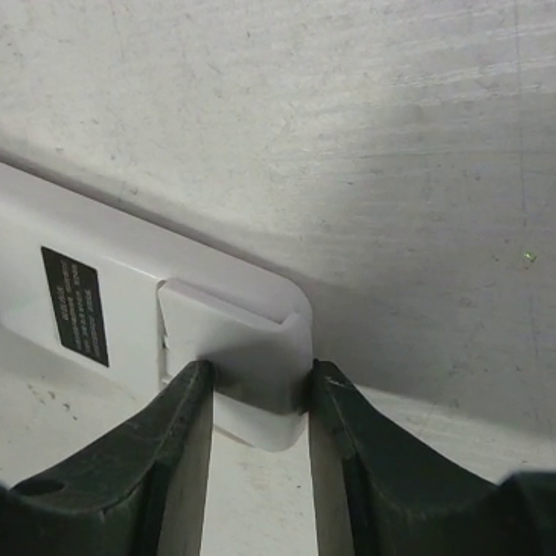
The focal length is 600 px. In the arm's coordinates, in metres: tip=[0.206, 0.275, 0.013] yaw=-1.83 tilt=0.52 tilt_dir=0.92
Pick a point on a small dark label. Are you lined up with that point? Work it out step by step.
Small dark label: at (72, 281)
Spot straight below the gripper: (259, 370)
Error right in the picture ≈ -0.049 m
Error up in the picture ≈ 0.016 m
Picture right, in the arm's axes = (cos(yaw), sin(yaw)) = (cos(-1.83), sin(-1.83)) = (-0.256, -0.967)
Picture up, in the arm's axes = (-sin(yaw), cos(yaw)) = (0.967, -0.256)
Move = error right × picture right + error up × picture up = -0.049 × (-0.256, -0.967) + 0.016 × (0.967, -0.256) = (0.028, 0.043) m
Goal = tip + move = (0.206, 0.275) + (0.028, 0.043) = (0.234, 0.318) m
Distance to move = √(0.028² + 0.043²) = 0.051 m
Lined up (within 0.02 m)? 0.051 ≥ 0.02, so no
